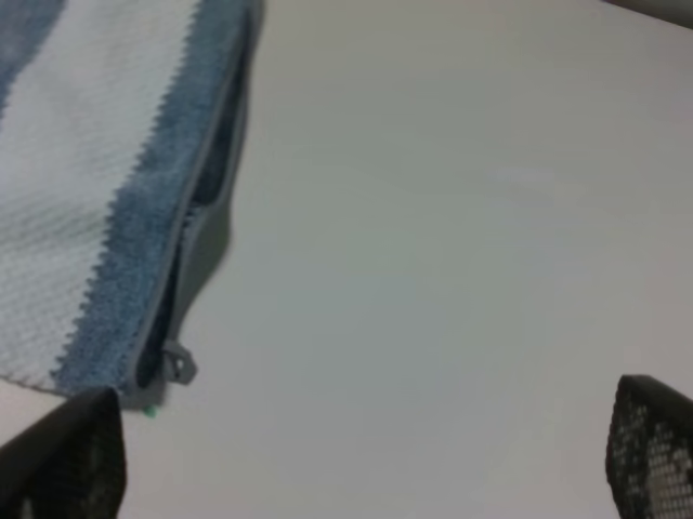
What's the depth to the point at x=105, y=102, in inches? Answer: 16.9
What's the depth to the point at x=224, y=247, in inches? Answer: 16.6
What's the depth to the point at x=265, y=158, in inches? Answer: 17.5
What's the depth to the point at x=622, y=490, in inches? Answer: 4.2
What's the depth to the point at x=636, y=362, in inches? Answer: 17.3
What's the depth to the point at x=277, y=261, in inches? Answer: 16.7
